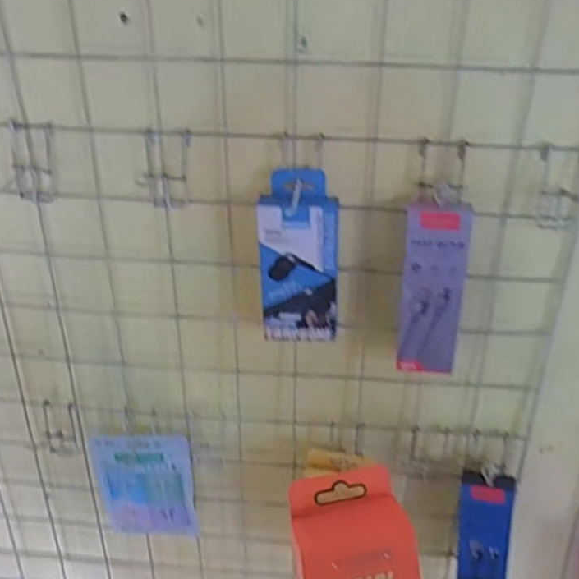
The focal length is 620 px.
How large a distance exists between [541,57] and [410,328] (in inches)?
9.11

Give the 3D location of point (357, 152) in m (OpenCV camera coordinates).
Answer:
(0.055, -0.111, 0.500)

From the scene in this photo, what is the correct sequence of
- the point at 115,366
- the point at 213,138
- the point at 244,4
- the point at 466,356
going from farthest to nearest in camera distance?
the point at 115,366, the point at 466,356, the point at 213,138, the point at 244,4

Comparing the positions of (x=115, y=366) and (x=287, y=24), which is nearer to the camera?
(x=287, y=24)

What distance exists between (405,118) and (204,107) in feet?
0.524

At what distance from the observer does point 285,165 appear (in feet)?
1.672

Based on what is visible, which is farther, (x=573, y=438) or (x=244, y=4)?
(x=573, y=438)

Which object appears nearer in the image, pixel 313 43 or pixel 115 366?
pixel 313 43

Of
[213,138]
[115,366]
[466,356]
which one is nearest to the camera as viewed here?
[213,138]

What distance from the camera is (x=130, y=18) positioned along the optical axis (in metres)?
0.475

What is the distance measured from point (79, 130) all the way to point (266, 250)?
0.187 meters

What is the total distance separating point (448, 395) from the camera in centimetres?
59.6

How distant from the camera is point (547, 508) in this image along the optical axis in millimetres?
654

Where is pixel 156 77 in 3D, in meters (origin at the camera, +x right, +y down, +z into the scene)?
(-0.105, -0.167, 0.492)

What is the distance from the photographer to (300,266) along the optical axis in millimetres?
517

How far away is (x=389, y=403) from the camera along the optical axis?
60.1cm

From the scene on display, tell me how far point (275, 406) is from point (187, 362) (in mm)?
99

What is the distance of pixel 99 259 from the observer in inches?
22.85

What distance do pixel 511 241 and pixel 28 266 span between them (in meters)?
0.445

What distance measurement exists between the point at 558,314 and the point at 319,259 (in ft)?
0.722

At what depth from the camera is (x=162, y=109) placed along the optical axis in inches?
19.78

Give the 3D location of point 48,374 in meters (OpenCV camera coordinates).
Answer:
(-0.258, 0.090, 0.665)

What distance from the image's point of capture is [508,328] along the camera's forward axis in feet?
1.815
